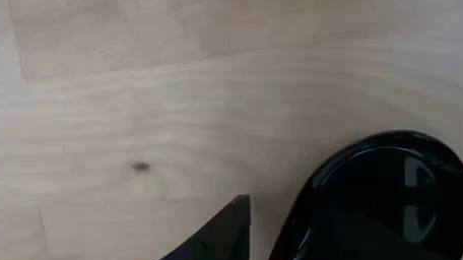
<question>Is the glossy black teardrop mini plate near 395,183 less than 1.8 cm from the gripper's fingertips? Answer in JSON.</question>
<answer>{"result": false}</answer>
